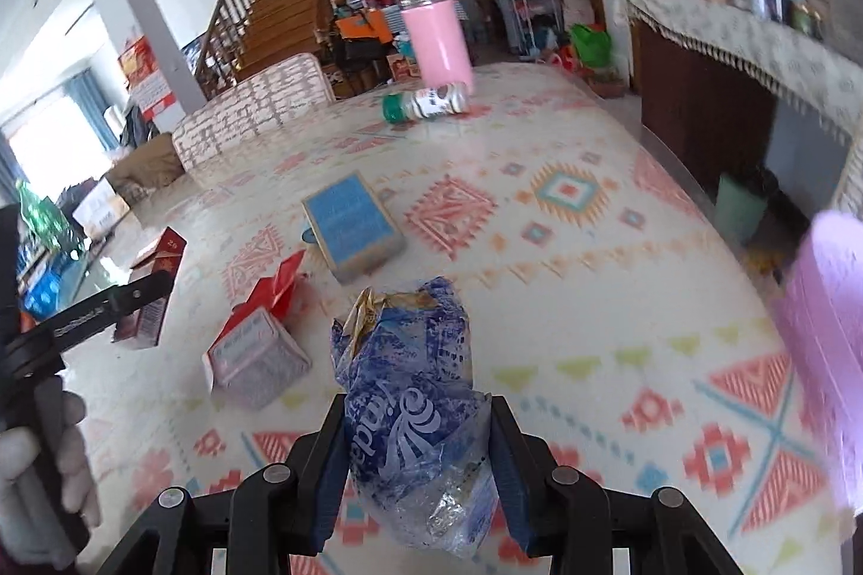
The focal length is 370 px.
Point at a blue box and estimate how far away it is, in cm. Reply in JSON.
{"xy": [354, 225], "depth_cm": 25.0}
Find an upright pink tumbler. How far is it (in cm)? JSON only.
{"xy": [435, 42], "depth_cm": 36.7}
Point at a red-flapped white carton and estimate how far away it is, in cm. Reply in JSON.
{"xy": [258, 351], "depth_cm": 18.5}
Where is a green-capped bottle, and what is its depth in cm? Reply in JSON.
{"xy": [424, 103], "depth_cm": 38.4}
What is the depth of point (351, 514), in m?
0.148
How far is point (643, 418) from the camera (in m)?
0.137
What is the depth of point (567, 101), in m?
0.361
